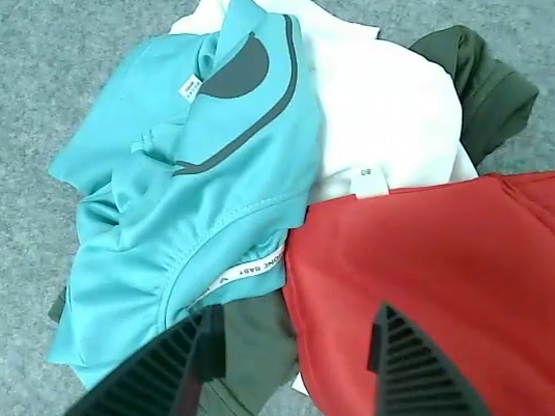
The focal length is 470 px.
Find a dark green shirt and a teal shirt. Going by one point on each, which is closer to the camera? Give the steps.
Dark green shirt: at (481, 77), depth ≈ 27.0 cm
Teal shirt: at (191, 175), depth ≈ 21.2 cm
Compare the depths: 21.2 < 27.0
Answer: teal shirt
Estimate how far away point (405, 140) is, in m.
0.22
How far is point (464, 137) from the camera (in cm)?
27.5
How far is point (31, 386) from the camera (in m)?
0.29
